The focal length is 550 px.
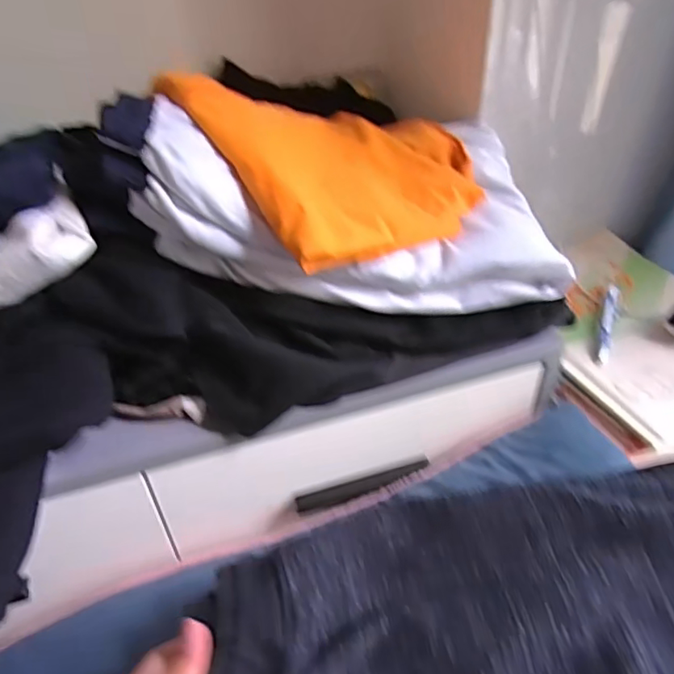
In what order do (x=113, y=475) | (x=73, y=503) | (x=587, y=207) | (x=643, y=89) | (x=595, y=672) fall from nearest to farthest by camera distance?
(x=595, y=672) < (x=113, y=475) < (x=73, y=503) < (x=643, y=89) < (x=587, y=207)

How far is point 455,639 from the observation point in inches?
13.74

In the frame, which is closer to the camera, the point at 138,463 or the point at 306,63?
the point at 138,463

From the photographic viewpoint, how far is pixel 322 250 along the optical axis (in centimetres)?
40.7

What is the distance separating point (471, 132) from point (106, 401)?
1.439 ft

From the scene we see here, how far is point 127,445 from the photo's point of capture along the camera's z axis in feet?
1.445

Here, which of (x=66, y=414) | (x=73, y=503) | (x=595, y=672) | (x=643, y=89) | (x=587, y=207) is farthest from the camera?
(x=587, y=207)

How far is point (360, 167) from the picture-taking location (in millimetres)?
524

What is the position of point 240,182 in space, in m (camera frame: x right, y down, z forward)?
(-0.079, -0.126, 0.443)

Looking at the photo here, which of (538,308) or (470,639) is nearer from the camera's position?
(470,639)

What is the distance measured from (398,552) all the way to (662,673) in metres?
0.171

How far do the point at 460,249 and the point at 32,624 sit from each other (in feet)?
1.644

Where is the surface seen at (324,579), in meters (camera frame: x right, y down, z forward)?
(-0.009, 0.172, 0.383)

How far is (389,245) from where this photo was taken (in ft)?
1.542

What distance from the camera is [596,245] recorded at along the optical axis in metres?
0.736

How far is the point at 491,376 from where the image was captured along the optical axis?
54.2 cm

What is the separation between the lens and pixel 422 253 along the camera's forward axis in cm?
50.2

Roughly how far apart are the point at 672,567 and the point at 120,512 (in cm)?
45.4

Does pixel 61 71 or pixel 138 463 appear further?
pixel 61 71

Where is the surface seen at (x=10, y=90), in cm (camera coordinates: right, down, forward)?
(-43.3, -32.6, 71.9)

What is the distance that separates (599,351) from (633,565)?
0.861 feet

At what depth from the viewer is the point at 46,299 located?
39.0 centimetres

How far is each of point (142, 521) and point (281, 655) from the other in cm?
23.2
